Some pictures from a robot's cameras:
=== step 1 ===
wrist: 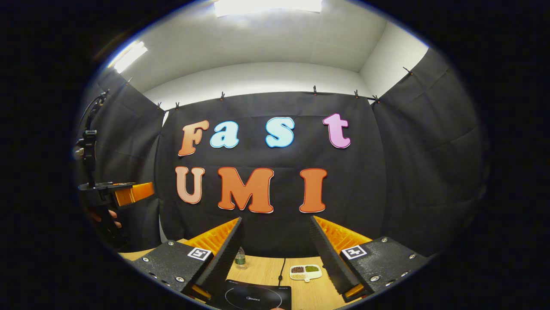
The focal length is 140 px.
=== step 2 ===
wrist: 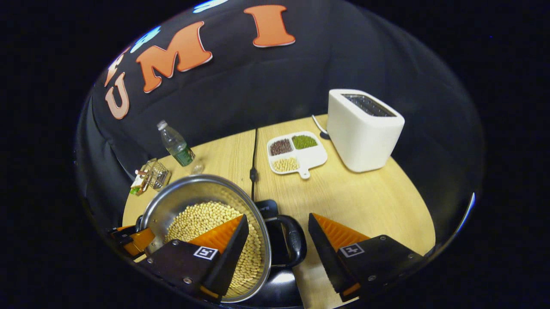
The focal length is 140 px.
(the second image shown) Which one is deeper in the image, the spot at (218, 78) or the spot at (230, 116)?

The spot at (230, 116) is more distant.

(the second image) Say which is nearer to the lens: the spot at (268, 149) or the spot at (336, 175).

The spot at (336, 175) sits closer.

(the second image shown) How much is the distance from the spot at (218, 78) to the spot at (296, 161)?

Somewhere around 0.427m.

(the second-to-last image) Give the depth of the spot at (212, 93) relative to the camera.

About 1.553m from the camera.

